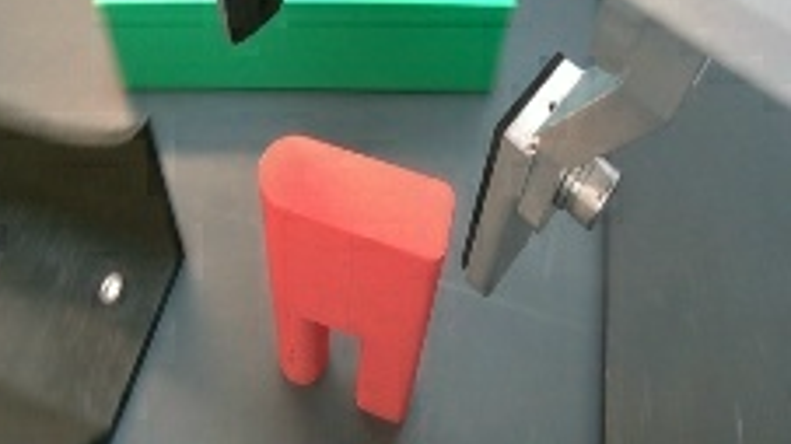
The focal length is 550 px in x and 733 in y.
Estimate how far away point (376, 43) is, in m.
0.314
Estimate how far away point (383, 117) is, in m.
0.328
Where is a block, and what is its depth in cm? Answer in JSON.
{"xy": [358, 242], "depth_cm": 16.9}
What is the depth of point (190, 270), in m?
0.278
